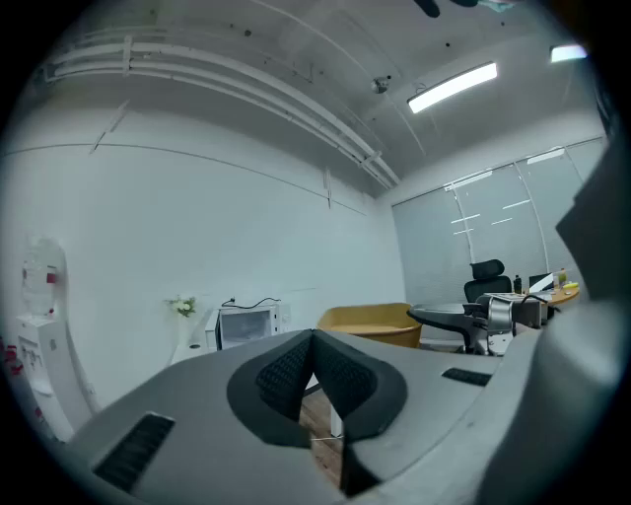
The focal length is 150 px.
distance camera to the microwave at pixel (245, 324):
2.6 feet
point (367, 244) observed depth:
8.0 feet
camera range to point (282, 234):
4.7 feet
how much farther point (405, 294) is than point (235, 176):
4.0 feet
